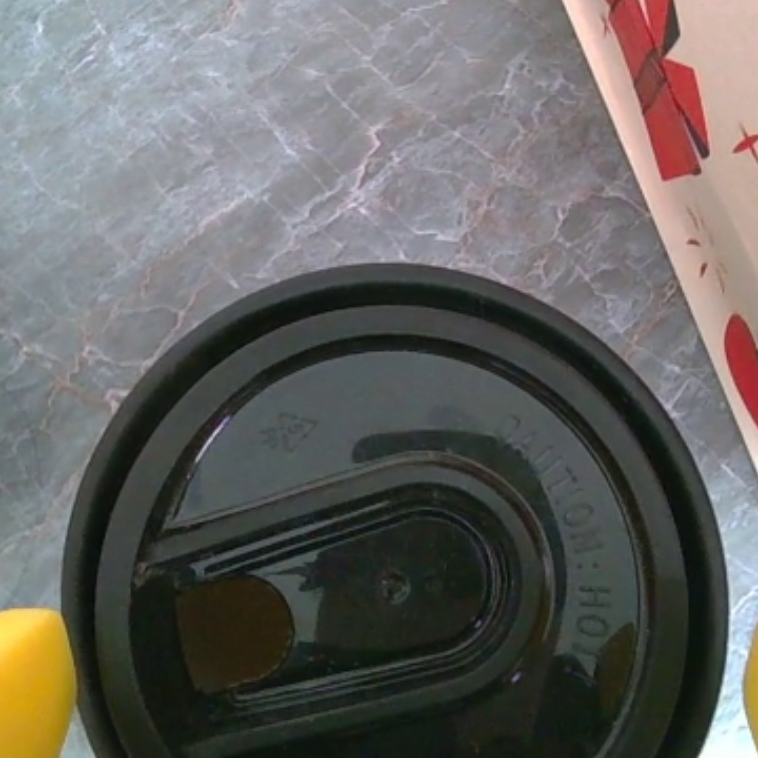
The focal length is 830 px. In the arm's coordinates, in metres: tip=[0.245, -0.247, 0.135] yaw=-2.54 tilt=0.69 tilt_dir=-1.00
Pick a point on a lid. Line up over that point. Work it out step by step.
Lid: pixel (394, 565)
Spot straight below the gripper: (406, 645)
Offset right in the image ≈ -0.001 m
Offset up in the image ≈ 0.009 m
Image right, in the arm's axes = (cos(yaw), sin(yaw)) = (cos(-2.54), sin(-2.54)) = (-0.824, -0.566)
Image up, in the arm's axes = (-sin(yaw), cos(yaw)) = (0.566, -0.824)
Move = offset right × image right + offset up × image up = -0.001 × (-0.824, -0.566) + 0.009 × (0.566, -0.824) = (0.006, -0.007) m
New position = tip + move = (0.245, -0.247) + (0.006, -0.007) = (0.251, -0.254) m
Length of the move = √(0.006² + (-0.007)²) = 0.009 m
Lined up already (within 0.02 m)? 0.009 < 0.02, so yes
